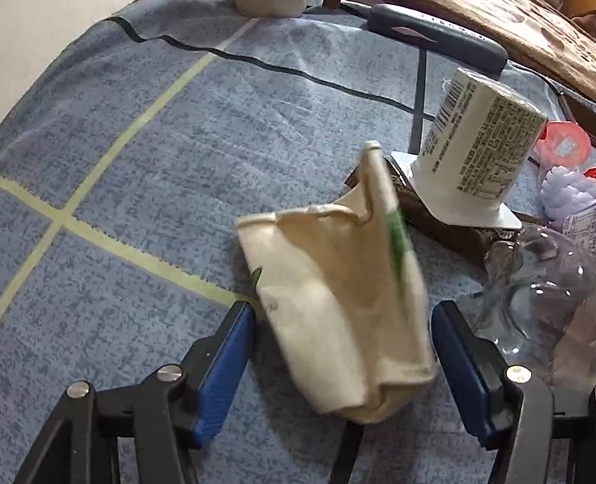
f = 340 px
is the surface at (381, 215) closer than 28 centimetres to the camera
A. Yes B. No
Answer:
A
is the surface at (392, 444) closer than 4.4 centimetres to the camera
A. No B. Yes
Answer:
A
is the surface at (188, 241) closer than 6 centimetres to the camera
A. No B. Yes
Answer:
A
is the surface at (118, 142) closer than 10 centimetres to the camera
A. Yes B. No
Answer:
B
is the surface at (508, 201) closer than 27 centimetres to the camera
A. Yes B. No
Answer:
A
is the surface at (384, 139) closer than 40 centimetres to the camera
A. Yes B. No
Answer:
A
